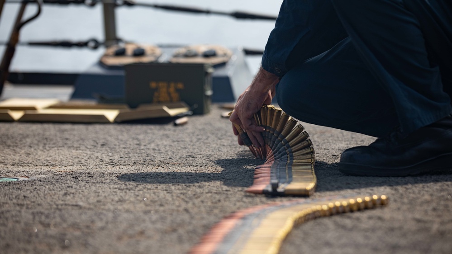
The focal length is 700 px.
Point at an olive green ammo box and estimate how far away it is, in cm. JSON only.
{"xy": [169, 85], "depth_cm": 259.7}
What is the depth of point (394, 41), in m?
1.37
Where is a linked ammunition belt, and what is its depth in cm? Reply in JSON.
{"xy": [275, 223], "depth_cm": 109.7}
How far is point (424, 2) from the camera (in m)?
1.38
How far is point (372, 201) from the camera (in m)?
1.19
